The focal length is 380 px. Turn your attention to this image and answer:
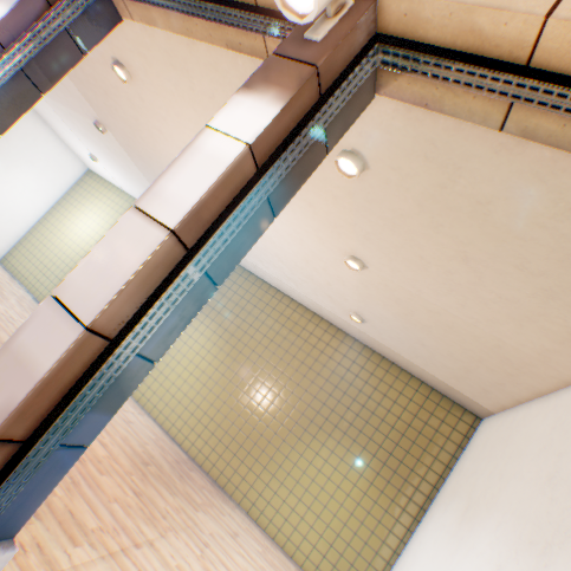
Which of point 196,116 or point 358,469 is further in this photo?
point 358,469

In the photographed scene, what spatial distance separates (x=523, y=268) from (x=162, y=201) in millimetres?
3112

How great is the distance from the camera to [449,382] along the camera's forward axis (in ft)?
23.8

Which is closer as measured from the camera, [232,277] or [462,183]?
[462,183]

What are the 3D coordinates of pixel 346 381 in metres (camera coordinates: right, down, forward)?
(1.33, 2.14, 8.54)

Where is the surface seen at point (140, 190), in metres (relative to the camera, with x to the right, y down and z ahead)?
(-4.30, -2.77, 10.83)

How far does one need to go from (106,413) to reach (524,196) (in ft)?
10.0

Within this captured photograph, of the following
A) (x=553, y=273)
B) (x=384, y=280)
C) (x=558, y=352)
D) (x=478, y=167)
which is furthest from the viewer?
(x=384, y=280)

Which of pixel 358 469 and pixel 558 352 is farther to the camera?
pixel 358 469

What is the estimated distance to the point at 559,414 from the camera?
4.30 meters

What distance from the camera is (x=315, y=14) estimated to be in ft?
5.97

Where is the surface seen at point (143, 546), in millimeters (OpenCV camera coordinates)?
(-1631, 2989, 4182)

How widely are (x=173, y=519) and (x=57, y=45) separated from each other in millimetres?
5891

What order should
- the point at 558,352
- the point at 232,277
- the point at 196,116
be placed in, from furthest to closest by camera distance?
the point at 232,277 → the point at 196,116 → the point at 558,352

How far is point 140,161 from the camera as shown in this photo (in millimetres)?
8242

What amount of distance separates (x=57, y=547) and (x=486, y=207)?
4685mm

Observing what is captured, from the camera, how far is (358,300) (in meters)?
6.73

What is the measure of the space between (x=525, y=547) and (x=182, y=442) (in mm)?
7072

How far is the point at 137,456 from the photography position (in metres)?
6.24

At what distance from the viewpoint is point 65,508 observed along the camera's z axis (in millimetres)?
3765

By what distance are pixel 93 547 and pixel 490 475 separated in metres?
4.81

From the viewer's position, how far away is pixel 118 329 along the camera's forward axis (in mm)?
1730

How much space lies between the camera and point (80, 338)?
1566 millimetres
